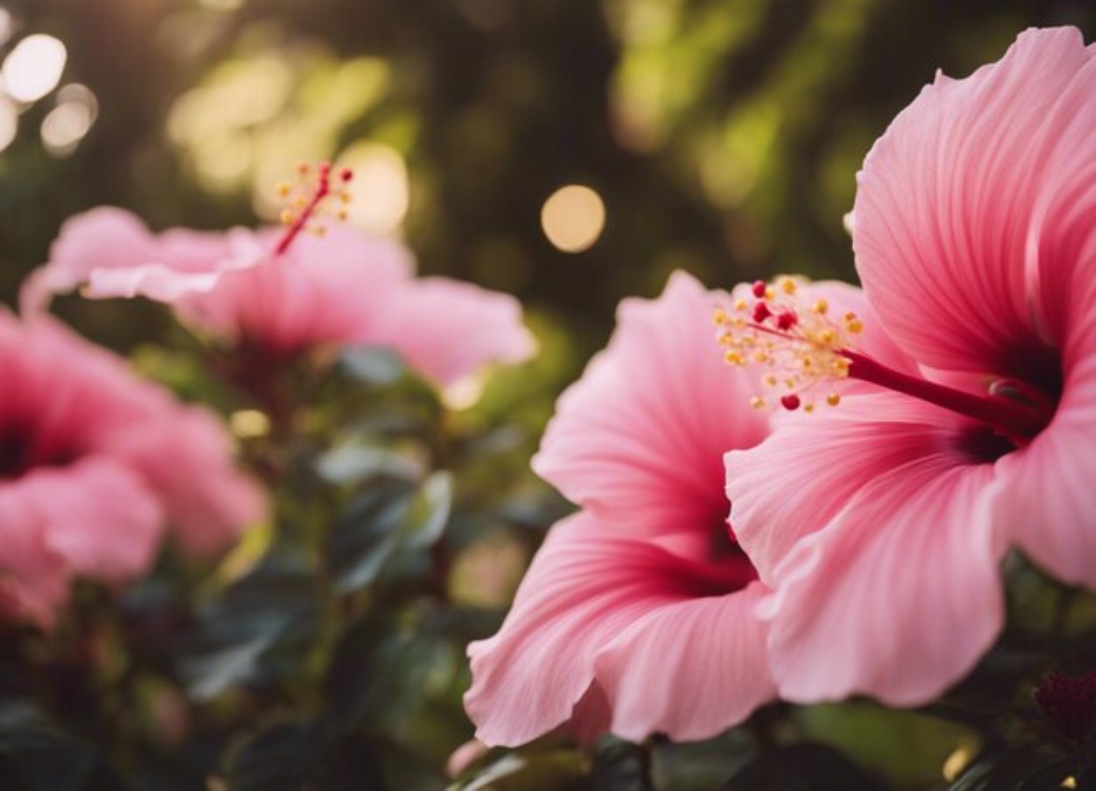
Operator: So how far is the hibiscus petal at (615, 630) from the pink hibiscus flower at (288, 289), in meters? No need to be exact. Return JSON.
Robot: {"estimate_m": 0.16}
Operator: So how far is the flower stamen at (837, 357) from the red pistil tube at (953, 398), in meters? No need to be exact. Return JSON.
Robot: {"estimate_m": 0.02}
Operator: So how far is pixel (79, 394) from pixel (706, 415), in meters? No need to be exact. Return JSON.
Robot: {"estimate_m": 0.18}
Operator: So how far is pixel (119, 443) from pixel (28, 336), in meters? No need to be exact. Return JSON.
Robot: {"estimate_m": 0.03}
